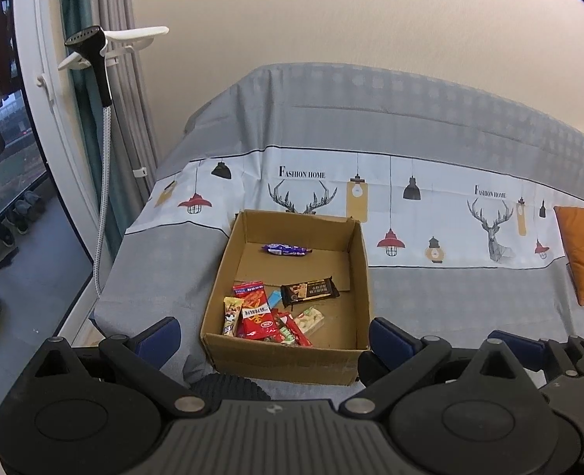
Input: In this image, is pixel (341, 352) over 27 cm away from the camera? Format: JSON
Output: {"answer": true}
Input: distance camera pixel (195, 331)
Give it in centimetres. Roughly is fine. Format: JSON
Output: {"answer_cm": 48}
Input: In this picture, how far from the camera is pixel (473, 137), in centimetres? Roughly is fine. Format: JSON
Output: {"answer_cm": 76}
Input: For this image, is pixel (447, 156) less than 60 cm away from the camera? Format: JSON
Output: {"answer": false}
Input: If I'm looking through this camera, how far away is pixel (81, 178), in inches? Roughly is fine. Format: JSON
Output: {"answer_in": 38}
